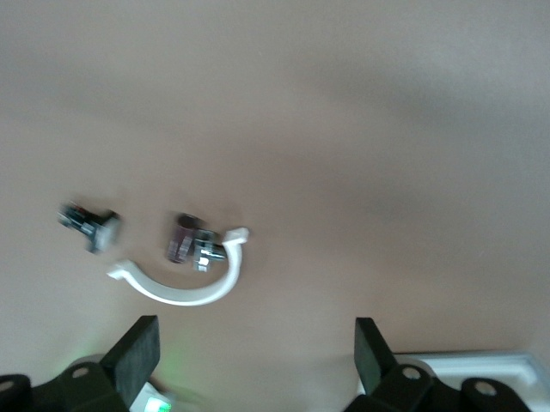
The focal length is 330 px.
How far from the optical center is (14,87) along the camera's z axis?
341mm

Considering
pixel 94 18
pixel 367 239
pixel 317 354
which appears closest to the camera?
pixel 94 18

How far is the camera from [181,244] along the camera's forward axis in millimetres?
414

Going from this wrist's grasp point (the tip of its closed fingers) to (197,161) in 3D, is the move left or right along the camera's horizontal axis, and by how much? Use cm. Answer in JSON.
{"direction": "left", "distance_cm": 8.2}

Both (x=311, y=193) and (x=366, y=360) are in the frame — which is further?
(x=311, y=193)

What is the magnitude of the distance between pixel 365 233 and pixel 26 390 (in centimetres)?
38.5

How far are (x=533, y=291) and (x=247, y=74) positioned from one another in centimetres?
50.6

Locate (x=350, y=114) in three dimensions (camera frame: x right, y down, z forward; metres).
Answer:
(0.077, -0.101, 0.353)

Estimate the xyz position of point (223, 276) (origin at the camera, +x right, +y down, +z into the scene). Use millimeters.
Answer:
(-77, 95, 470)

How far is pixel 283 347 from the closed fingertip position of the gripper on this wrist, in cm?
42.6

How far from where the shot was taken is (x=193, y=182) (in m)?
0.396

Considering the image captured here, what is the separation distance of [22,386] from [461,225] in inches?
17.83

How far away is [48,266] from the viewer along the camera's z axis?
18.36 inches

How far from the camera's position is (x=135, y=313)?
515 millimetres

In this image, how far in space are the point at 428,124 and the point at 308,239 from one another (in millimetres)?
198

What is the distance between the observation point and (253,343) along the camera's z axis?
1.803 ft

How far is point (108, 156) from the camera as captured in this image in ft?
1.246

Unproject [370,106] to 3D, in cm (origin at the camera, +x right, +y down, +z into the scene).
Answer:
(9.7, -10.9, 34.8)

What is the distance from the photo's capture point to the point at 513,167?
1.257 feet

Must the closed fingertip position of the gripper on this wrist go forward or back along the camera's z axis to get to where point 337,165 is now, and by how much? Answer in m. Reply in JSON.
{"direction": "forward", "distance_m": 0.219}

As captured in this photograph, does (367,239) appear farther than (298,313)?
No

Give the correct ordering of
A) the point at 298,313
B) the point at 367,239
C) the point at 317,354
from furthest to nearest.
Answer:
1. the point at 317,354
2. the point at 298,313
3. the point at 367,239

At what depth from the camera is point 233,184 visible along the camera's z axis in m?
0.397

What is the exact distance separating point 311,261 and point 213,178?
6.87 inches

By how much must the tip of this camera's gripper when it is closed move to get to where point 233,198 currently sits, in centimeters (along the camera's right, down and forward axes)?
(-4.4, -7.6, 24.3)

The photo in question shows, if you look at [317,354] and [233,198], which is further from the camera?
[317,354]

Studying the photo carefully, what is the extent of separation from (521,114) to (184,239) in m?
0.404
